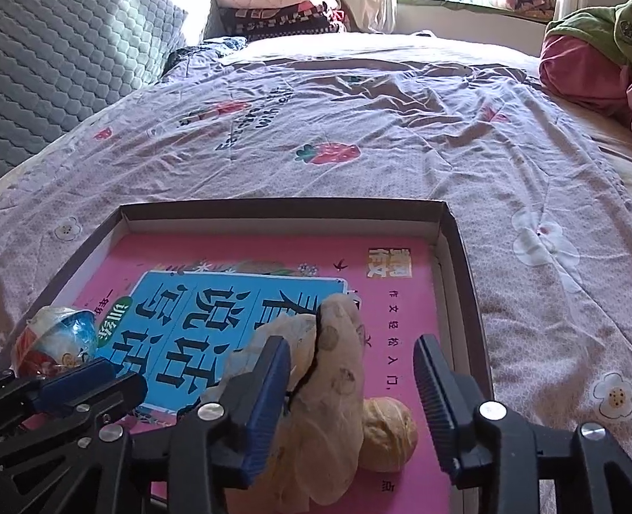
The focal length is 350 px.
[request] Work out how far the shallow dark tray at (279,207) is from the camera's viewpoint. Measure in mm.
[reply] 275 mm
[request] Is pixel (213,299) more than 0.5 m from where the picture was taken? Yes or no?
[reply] no
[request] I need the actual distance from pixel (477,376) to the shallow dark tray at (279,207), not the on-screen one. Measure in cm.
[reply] 19.3 cm
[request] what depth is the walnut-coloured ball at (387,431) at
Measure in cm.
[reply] 12.0 cm
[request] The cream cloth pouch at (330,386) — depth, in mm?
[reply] 106 mm
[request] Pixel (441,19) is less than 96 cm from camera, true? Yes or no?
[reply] no
